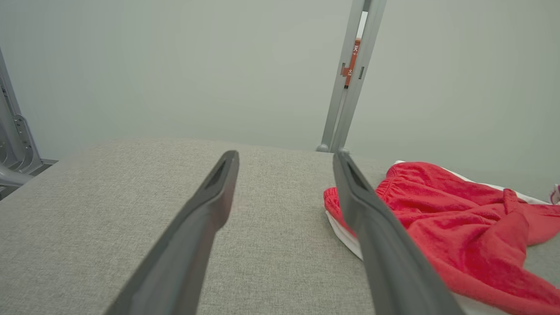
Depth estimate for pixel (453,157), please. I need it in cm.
80.9 cm.

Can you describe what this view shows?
Two dark gripper fingers reach out over a flat surface covered in grey fabric. A crumpled red garment with white edging lies on the right side. Behind it are a plain pale wall and some metal frame parts, one with a small orange-red piece on it.

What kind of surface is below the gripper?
A grey, fabric-like surface

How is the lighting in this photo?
The lighting is soft and even, with no harsh shadows.

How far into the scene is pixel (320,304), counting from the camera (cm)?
20.7 cm.

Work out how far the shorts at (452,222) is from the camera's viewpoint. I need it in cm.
26.8 cm.

